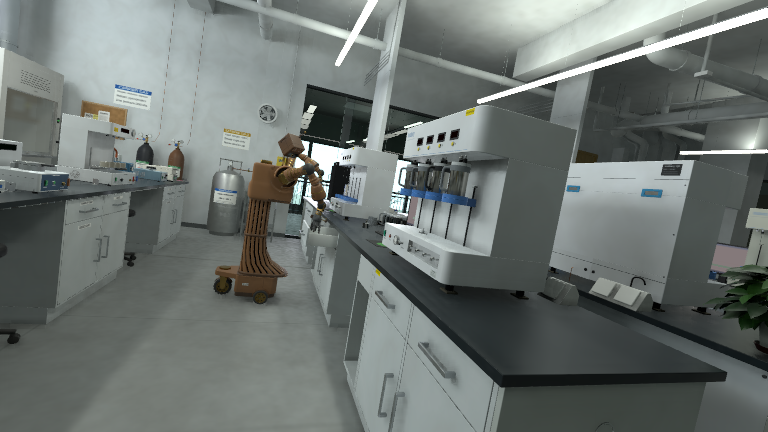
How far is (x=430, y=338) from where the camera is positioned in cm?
112.9

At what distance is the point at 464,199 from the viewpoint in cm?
139.3

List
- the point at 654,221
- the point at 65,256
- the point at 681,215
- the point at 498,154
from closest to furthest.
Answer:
1. the point at 498,154
2. the point at 681,215
3. the point at 654,221
4. the point at 65,256

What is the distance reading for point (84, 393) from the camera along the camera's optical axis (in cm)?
165.2

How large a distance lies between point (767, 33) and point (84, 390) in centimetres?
765.8

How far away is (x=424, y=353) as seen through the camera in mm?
1078

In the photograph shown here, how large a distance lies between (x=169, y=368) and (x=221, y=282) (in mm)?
1248

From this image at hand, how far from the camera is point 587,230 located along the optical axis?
6.567ft

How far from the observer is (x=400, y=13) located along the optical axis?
4.990m

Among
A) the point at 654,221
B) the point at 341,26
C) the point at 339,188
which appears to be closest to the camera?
the point at 654,221

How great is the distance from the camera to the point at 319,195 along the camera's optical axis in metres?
2.819

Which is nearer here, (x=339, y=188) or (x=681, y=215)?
(x=681, y=215)

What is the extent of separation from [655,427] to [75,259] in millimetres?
3200

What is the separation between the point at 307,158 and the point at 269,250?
2.183 metres

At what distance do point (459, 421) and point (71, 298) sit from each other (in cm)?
287.2

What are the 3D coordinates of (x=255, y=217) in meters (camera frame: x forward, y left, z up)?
(3.080, 1.153, -0.013)

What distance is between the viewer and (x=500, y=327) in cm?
104.2

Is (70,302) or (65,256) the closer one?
(65,256)

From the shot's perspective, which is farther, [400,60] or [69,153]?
[400,60]

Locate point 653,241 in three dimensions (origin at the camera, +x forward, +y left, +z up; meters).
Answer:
(1.653, -1.298, -0.123)

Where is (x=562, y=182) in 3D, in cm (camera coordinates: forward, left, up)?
(136.9, -71.2, 13.4)

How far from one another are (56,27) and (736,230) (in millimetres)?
11833

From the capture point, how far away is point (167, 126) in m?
5.729
